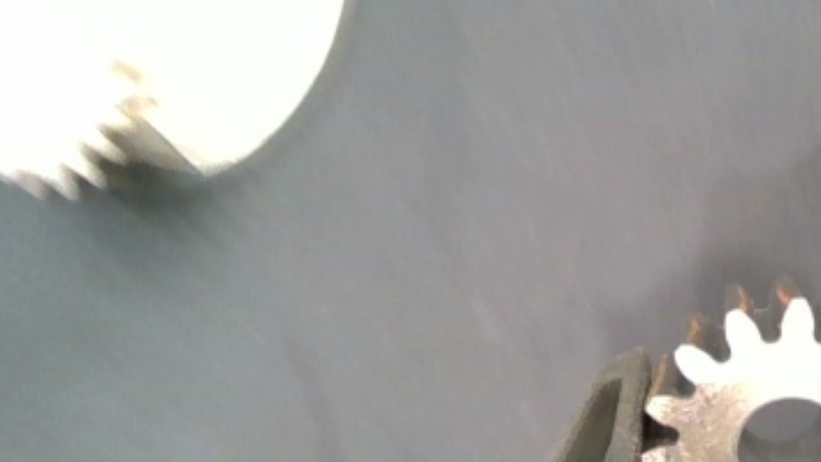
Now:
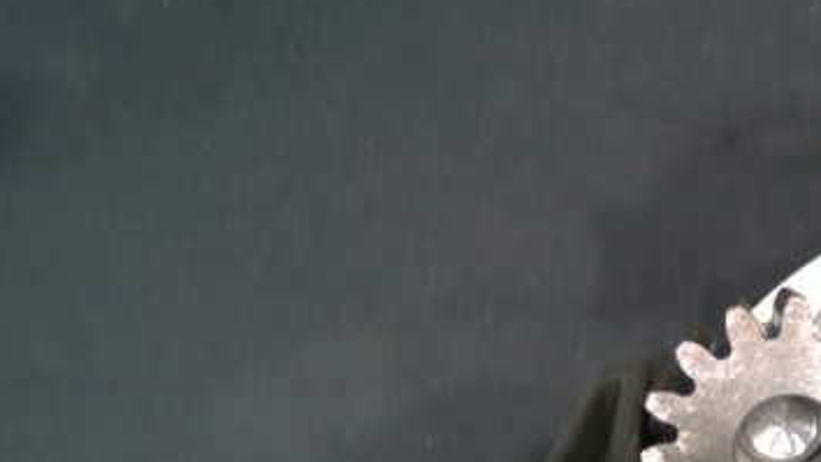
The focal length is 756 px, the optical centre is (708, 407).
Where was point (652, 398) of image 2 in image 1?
moved
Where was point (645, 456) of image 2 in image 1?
on the gripper
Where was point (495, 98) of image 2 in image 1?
out of view
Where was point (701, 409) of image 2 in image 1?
moved
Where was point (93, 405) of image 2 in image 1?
out of view
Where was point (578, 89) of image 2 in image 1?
out of view
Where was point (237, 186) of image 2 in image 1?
out of view
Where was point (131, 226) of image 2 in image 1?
out of view
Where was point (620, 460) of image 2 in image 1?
on the gripper
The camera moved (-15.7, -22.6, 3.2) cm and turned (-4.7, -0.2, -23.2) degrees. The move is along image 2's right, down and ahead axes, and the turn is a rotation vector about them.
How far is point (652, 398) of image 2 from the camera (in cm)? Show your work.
Same point in image 1: it moved, so can't triangulate
Depth by eye: about 10.1 cm
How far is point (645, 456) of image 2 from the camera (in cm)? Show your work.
Same point in image 1: it moves with the camera, so can't triangulate
Depth by eye: about 10.2 cm
